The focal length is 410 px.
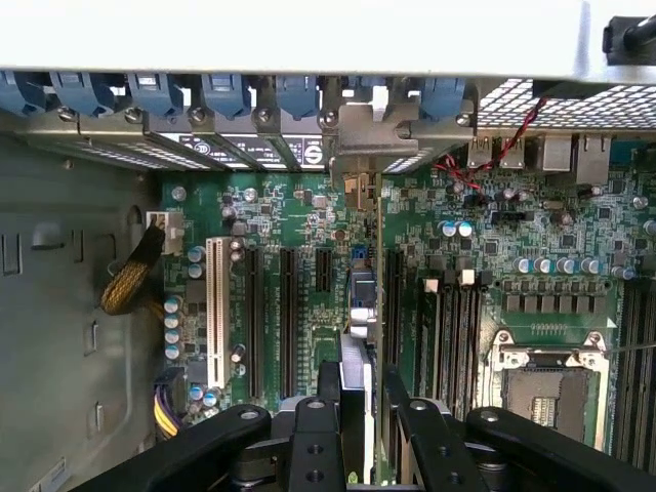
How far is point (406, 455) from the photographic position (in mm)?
91

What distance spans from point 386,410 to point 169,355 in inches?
6.25

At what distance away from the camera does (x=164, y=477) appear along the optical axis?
0.08 metres

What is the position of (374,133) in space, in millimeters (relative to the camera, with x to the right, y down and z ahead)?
(15, -36, 125)

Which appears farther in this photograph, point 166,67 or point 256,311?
point 256,311

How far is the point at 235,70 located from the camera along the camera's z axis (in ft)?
0.27

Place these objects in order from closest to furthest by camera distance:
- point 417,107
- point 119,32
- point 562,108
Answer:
point 119,32 → point 417,107 → point 562,108

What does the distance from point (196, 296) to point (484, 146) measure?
0.595 feet

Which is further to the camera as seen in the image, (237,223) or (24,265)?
(237,223)

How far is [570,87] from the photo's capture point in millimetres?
95

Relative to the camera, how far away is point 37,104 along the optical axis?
0.12 metres

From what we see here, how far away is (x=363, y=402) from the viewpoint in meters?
0.12

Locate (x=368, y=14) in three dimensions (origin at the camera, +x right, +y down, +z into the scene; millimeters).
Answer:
(8, -47, 80)

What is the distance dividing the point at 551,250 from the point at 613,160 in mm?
59

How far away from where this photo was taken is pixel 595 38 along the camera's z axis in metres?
0.08

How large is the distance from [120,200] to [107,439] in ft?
0.39

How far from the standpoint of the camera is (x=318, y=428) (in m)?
0.09
